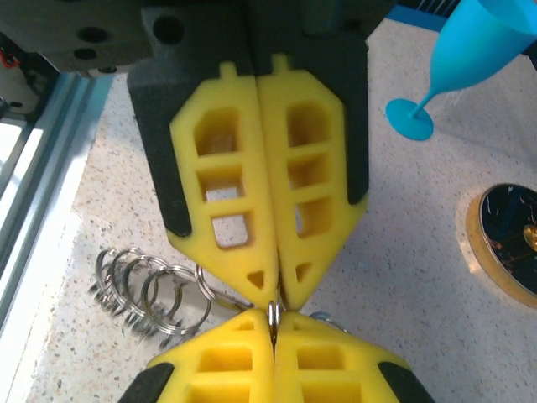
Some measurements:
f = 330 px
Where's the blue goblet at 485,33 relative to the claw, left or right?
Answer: Right, no doubt.
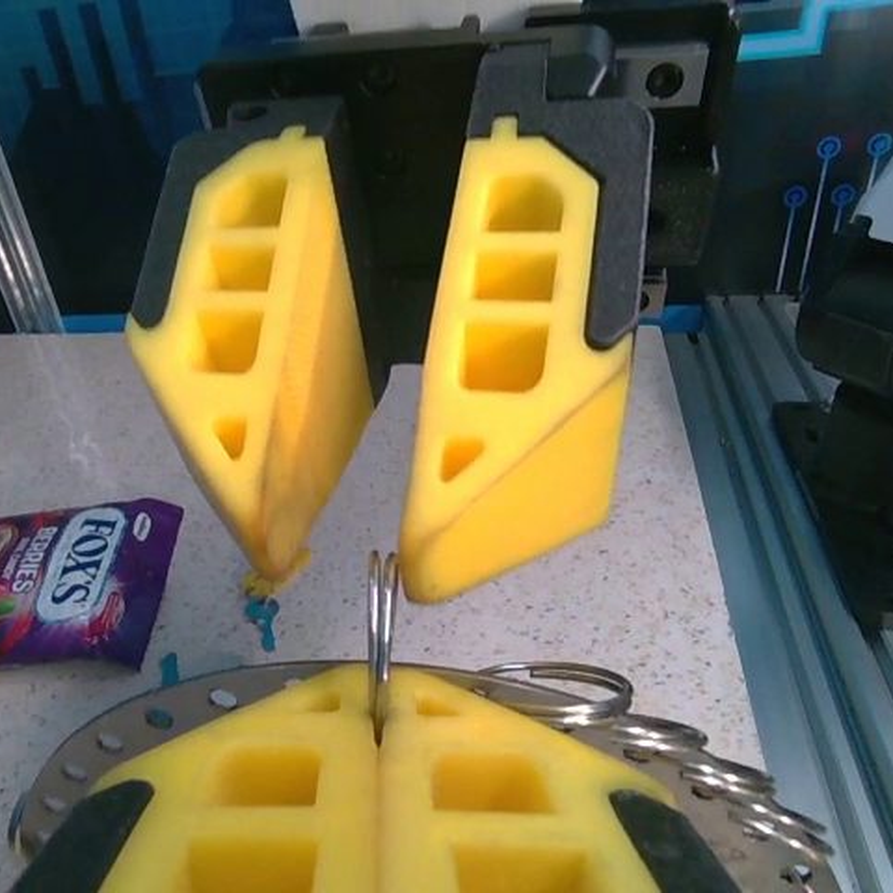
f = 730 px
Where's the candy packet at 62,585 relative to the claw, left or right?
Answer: Left, no doubt.
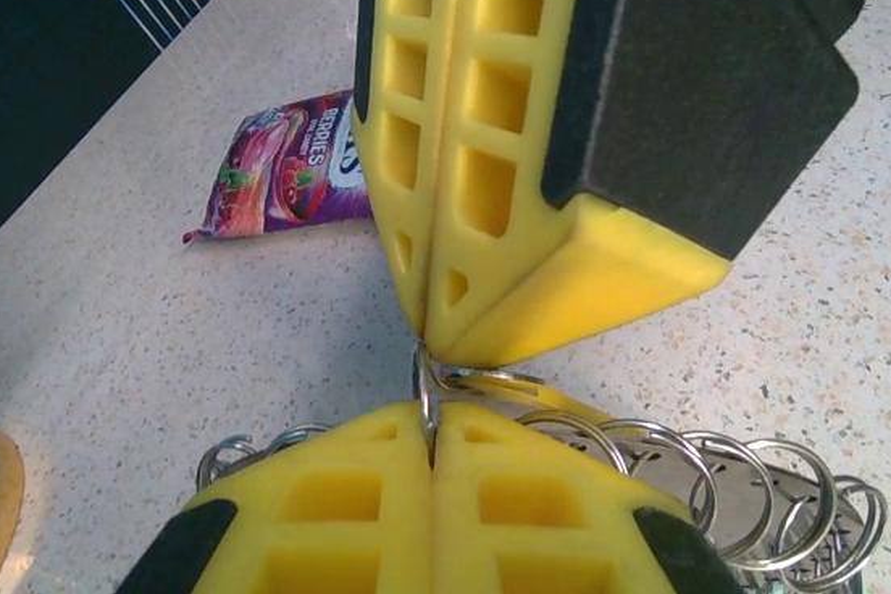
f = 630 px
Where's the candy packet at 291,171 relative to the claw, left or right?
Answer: Left, no doubt.
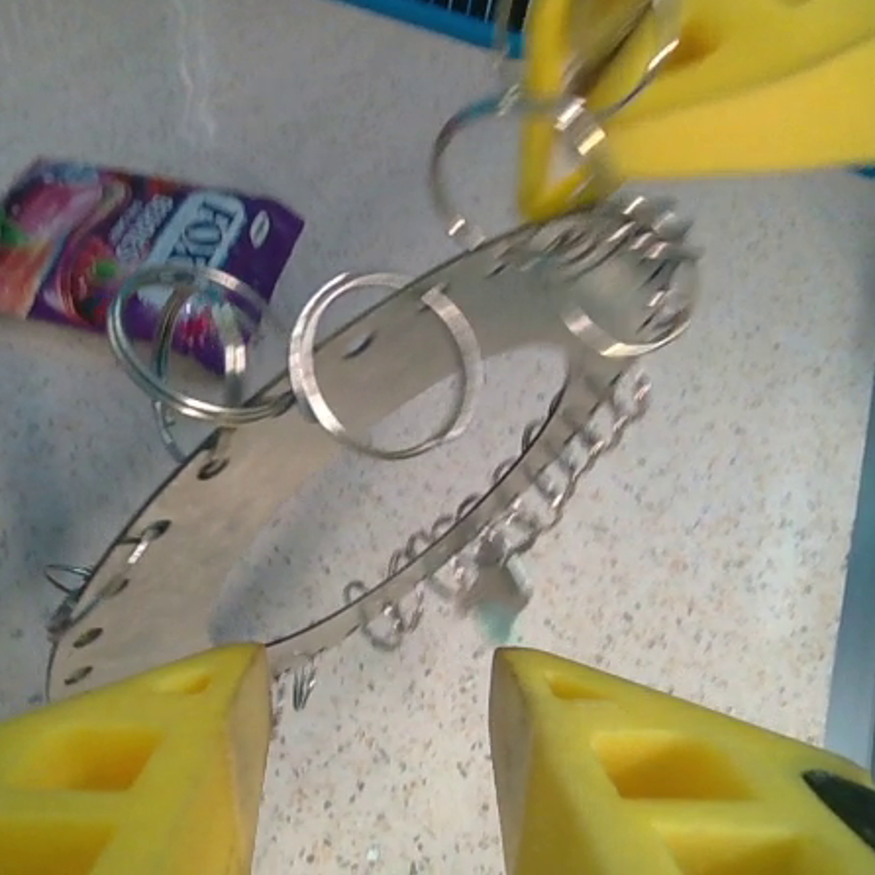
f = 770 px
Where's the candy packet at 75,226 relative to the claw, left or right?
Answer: Left, no doubt.
